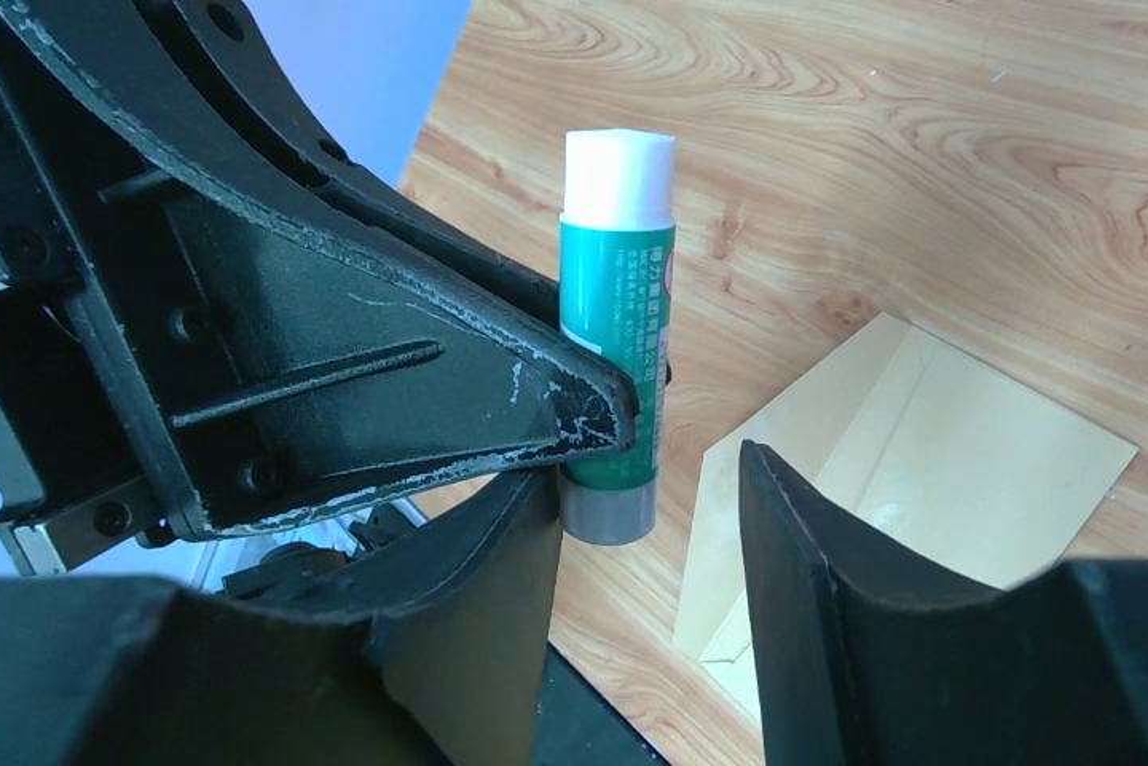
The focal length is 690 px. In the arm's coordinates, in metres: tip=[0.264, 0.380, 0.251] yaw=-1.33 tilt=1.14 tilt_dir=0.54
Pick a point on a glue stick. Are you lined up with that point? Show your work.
Glue stick: pixel (616, 219)
Going straight down, the gripper lands at: (895, 484)
Gap right in the image: about 0.028 m, after correcting for the viewing angle (in raw pixels, the point is left of the landing spot)
Gap up in the image: about 0.034 m
Image right, in the arm's axes = (cos(yaw), sin(yaw)) = (cos(-1.33), sin(-1.33)) = (0.238, -0.971)
Image up, in the arm's axes = (-sin(yaw), cos(yaw)) = (0.971, 0.238)
Move = gap right * image right + gap up * image up = 0.028 * (0.238, -0.971) + 0.034 * (0.971, 0.238) = (0.040, -0.019) m
New position = tip + move = (0.264, 0.380) + (0.040, -0.019) = (0.304, 0.361) m
Distance to move = sqrt(0.040^2 + (-0.019)^2) = 0.044 m
Lined up (within 0.02 m)? 0.044 >= 0.02, so no
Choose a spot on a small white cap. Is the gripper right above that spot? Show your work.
Small white cap: pixel (616, 160)
Going straight down, the gripper lands at: (895, 484)
Gap right in the image: about 0.030 m, after correcting for the viewing angle (in raw pixels, the point is left of the landing spot)
Gap up in the image: about 0.043 m
Image right, in the arm's axes = (cos(yaw), sin(yaw)) = (cos(-1.33), sin(-1.33)) = (0.238, -0.971)
Image up, in the arm's axes = (-sin(yaw), cos(yaw)) = (0.971, 0.238)
Move = gap right * image right + gap up * image up = 0.030 * (0.238, -0.971) + 0.043 * (0.971, 0.238) = (0.049, -0.019) m
New position = tip + move = (0.264, 0.380) + (0.049, -0.019) = (0.313, 0.361) m
Distance to move = sqrt(0.049^2 + (-0.019)^2) = 0.053 m
Lined up (within 0.02 m)? 0.053 >= 0.02, so no
